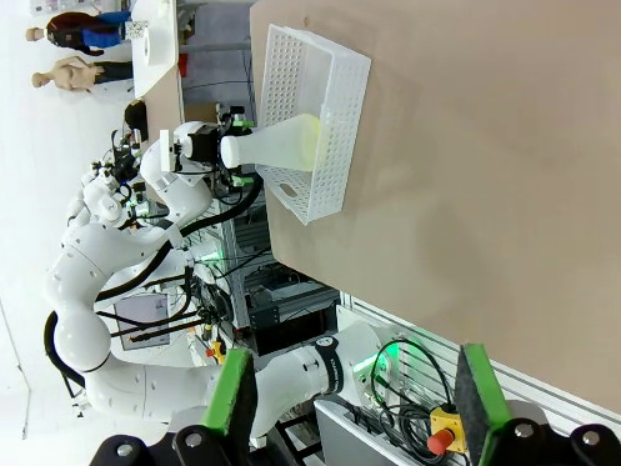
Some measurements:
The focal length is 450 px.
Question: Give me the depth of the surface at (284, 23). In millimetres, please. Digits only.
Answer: 826

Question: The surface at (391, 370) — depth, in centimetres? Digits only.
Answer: 94.1

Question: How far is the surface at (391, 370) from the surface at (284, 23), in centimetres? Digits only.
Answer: 75.5

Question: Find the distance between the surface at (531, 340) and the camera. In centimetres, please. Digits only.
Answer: 47.0

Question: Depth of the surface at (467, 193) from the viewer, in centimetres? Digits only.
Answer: 52.5

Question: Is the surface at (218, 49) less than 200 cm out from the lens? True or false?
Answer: false

